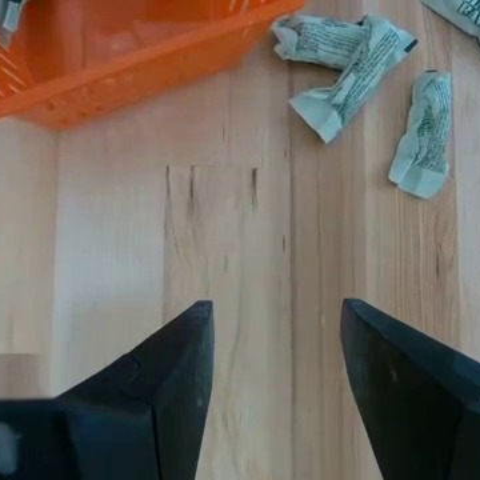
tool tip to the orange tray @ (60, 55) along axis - 9.9 cm
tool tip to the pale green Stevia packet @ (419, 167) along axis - 9.4 cm
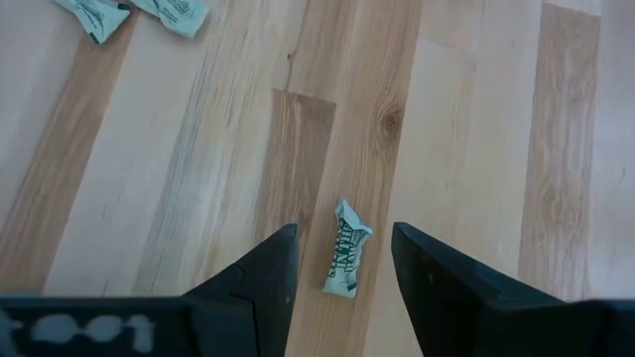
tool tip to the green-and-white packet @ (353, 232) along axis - 5.5 cm
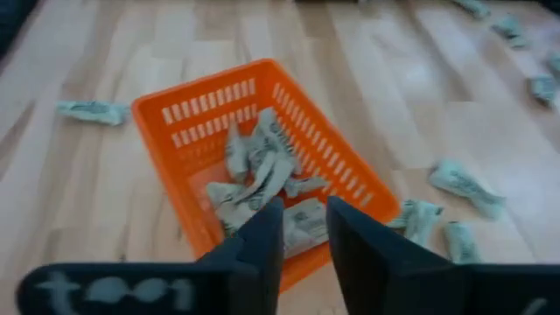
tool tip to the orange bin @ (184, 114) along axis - 11.5 cm
